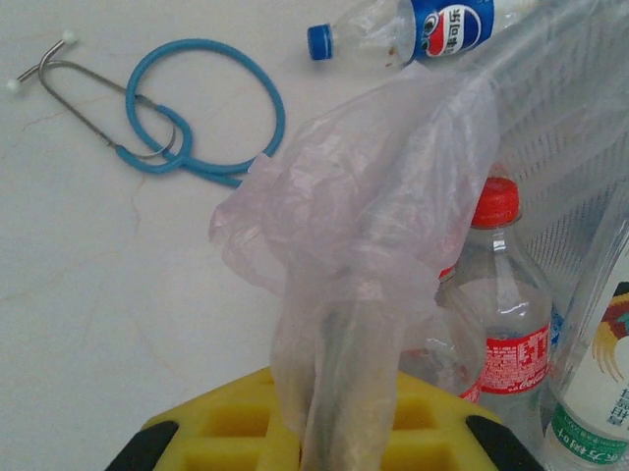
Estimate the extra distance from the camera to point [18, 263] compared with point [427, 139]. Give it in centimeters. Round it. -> 25 cm
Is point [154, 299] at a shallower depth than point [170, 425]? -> no
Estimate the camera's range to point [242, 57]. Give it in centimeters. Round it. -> 39 cm
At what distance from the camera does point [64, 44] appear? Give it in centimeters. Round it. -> 39 cm
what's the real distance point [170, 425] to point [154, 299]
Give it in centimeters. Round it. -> 31 cm
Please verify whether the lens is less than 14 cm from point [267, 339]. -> no
